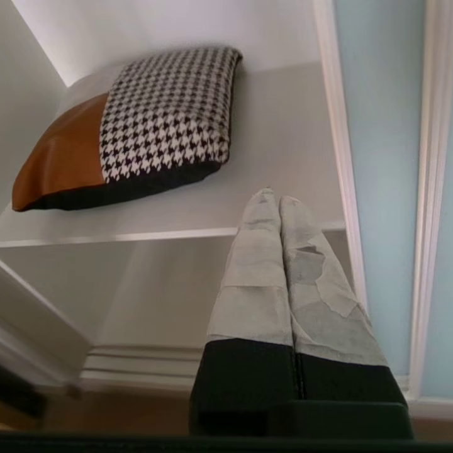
The camera is separated from the cushion at (153,124) by 26.1 inches.
The camera sees the tan leather at (61,167) at a depth of 27.3 inches.
From the cushion at (153,124) to the tan leather at (61,167) it is 7.1 inches.
In real life, the cushion at (153,124) is about 14.2 inches long.
